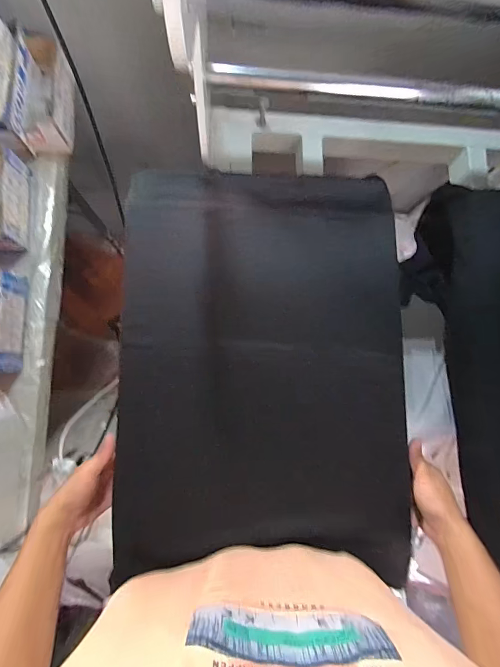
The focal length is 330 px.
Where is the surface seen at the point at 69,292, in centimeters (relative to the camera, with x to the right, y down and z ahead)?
(-69.1, -15.6, 126.3)

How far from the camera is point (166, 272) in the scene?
461 mm

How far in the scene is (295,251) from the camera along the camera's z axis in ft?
1.584

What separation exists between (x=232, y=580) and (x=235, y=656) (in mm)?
110

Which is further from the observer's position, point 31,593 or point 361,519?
point 361,519

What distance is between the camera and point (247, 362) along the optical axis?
48.3 centimetres

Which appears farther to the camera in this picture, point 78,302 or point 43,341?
point 78,302

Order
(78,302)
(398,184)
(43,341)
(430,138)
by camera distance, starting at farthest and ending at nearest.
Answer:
(78,302)
(398,184)
(430,138)
(43,341)

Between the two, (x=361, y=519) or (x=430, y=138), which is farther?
(x=430, y=138)

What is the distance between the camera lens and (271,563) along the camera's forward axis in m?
0.370

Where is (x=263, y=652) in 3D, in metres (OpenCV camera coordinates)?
(0.009, 0.215, 0.223)

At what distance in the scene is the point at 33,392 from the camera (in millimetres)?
557

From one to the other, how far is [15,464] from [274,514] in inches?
16.79

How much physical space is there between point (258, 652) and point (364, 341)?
1.189ft

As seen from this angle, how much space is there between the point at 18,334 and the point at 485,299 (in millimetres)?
792

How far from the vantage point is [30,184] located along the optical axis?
58.9 centimetres

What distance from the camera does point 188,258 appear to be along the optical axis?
1.534ft

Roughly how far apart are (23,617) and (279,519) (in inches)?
11.80

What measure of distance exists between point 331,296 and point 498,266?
308 mm

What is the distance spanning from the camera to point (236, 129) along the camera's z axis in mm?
634

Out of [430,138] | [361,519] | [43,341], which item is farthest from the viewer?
[430,138]

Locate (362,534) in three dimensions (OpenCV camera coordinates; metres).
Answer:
(0.152, 0.271, 0.446)

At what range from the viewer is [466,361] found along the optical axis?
62.1cm
